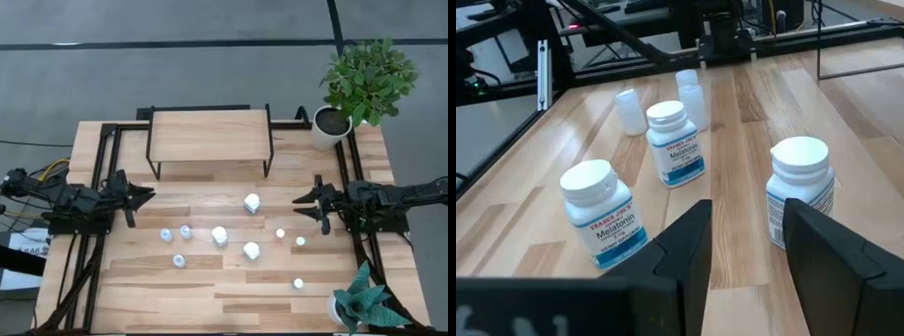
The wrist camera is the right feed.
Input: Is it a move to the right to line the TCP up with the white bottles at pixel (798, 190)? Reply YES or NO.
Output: YES
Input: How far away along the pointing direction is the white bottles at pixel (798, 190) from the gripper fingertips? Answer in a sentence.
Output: Ignoring sideways offset, the white bottles at pixel (798, 190) is ahead of the fingertips along the gripper's axis by 10.8 centimeters.
